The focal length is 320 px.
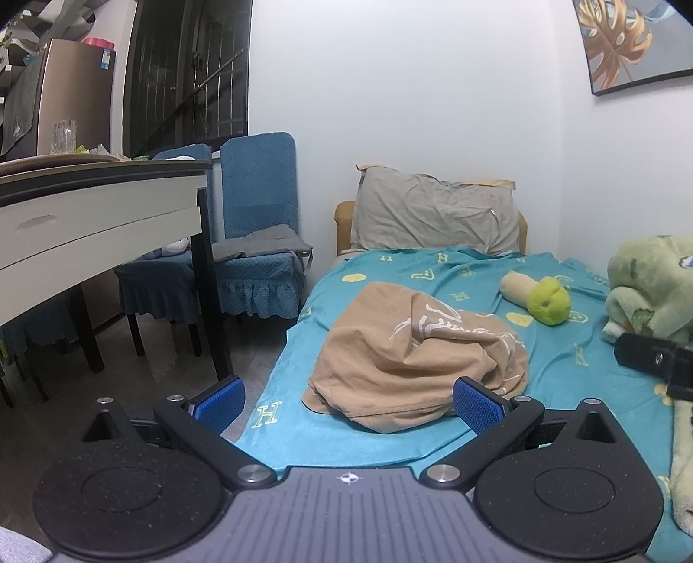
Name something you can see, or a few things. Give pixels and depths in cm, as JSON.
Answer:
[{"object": "white wall", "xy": [412, 87], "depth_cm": 118.6}, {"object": "table", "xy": [87, 225], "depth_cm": 40.6}]

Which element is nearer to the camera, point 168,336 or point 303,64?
point 303,64

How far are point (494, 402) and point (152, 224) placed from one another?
713 mm

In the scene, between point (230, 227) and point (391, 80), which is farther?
point (230, 227)

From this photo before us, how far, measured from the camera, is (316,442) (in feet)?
1.157

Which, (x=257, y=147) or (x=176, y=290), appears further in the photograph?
(x=257, y=147)

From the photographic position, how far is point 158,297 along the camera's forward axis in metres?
1.154

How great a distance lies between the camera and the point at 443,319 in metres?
0.425

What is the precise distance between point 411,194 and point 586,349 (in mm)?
867

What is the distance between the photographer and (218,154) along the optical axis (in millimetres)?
1371

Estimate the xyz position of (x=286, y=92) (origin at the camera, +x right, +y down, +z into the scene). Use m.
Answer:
(-0.291, -0.968, 1.249)

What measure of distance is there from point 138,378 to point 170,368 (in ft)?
0.497

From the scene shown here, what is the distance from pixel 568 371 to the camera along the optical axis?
18.03 inches

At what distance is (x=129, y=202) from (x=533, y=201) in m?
1.548

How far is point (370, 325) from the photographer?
43.8 cm

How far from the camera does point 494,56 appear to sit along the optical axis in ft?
3.503

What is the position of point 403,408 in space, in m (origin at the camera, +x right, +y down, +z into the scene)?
(0.063, 0.125, 0.363)

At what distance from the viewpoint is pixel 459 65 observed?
111.5 centimetres
